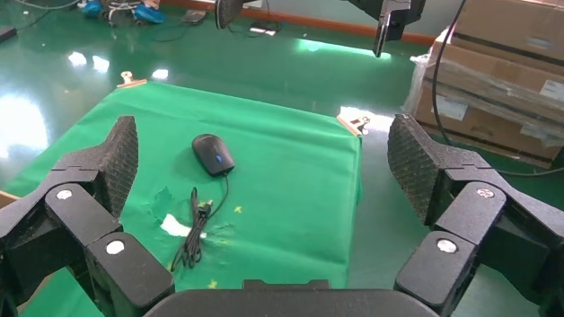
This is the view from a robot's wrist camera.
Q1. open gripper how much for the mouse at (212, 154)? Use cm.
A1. 5.9 centimeters, roughly.

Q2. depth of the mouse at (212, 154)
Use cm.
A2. Close to 74.5 centimeters.

